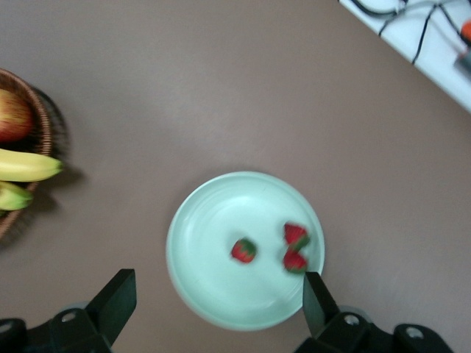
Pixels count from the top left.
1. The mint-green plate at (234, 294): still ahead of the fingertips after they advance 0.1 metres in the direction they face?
Yes
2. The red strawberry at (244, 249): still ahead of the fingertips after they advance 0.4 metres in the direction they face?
No
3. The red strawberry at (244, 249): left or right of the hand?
Right
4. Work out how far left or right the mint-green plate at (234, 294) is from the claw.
Right by 0.005 metres
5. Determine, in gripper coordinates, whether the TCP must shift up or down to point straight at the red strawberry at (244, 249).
Down
